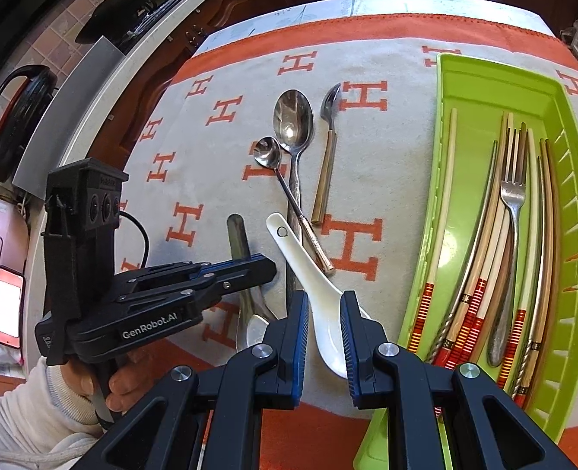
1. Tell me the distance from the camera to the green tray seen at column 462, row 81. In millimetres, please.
It's 161 millimetres away.
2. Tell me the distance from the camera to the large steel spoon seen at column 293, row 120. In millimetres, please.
It's 224 millimetres away.
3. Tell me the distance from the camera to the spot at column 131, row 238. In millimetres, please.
It's 306 millimetres away.
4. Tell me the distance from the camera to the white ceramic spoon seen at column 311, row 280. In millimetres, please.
It's 176 millimetres away.
